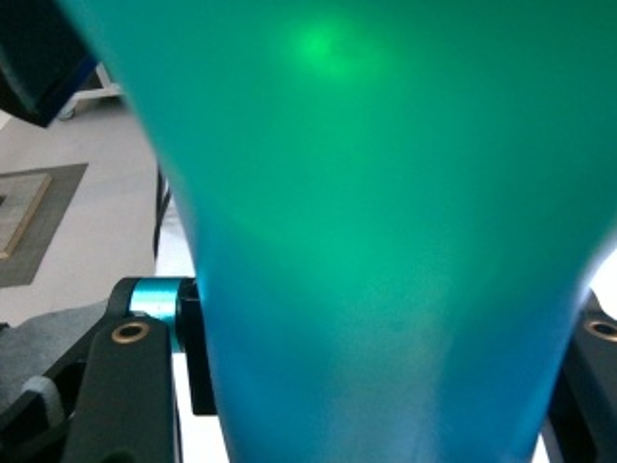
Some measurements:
(1) From the blue bottle at (390, 251), how far is point (471, 433)? Roughly is fine.
Solution: 36 mm
(2) Given point (47, 388) and point (107, 251), return the one farther from the camera.
Solution: point (107, 251)
(3) Depth of point (471, 433) from the viewer? Roughly is fine.
Solution: 65 mm
(4) What's the camera depth reading for the blue bottle at (390, 251)? Roughly is fine.
Solution: 48 mm
(5) How far from the camera would you say point (85, 108) is? Roughly is fine.
Solution: 2201 mm
(6) How far from the camera would you say point (454, 164) is? Roughly is fine.
Solution: 43 mm
